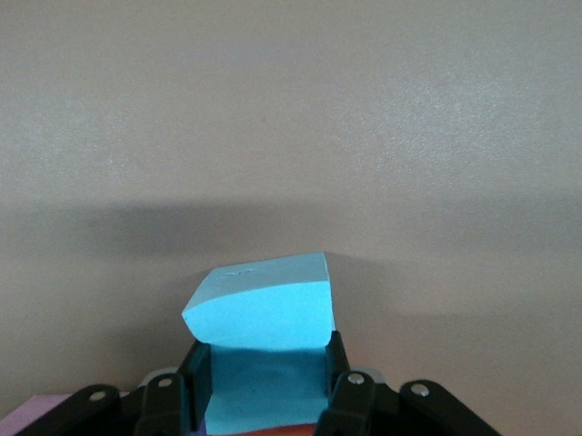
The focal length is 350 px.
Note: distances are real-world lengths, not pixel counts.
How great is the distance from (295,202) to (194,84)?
0.081 meters

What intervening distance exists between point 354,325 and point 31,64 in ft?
0.738

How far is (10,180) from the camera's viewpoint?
19.3cm

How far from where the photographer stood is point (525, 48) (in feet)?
0.578

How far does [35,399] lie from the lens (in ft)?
0.669

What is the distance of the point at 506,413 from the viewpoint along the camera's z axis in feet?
0.651

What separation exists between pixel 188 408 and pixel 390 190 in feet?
0.447

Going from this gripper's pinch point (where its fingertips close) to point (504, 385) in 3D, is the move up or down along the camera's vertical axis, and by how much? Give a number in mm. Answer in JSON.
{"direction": "down", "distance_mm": 34}

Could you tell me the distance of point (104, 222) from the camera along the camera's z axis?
0.193 m

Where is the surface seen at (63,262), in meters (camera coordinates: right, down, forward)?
(-0.129, 0.025, 0.196)

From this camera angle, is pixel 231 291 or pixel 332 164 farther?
pixel 332 164

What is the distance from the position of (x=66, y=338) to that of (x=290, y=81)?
0.633 feet

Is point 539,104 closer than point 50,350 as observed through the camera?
Yes

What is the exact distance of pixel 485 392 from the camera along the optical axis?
198 mm

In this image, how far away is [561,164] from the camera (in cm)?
18.2

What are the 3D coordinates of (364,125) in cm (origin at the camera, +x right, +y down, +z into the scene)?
(3.7, -4.9, 18.3)

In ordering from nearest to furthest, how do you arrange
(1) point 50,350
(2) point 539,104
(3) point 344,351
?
(3) point 344,351
(2) point 539,104
(1) point 50,350

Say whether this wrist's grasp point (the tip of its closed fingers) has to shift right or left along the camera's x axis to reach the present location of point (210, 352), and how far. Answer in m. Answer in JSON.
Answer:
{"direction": "left", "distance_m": 0.022}

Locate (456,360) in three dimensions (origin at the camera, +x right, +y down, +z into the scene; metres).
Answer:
(0.091, 0.079, 0.196)

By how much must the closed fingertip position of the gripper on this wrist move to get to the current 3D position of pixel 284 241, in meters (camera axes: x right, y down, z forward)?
(0.006, -0.048, 0.027)

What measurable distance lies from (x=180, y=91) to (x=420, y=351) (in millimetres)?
193

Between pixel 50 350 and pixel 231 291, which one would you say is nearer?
pixel 231 291

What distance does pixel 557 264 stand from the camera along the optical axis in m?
0.188

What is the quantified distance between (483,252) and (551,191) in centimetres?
4.7

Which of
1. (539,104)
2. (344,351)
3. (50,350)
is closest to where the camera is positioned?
(344,351)

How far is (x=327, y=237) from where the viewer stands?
19.0cm

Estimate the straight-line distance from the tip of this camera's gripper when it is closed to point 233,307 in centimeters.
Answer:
4.0
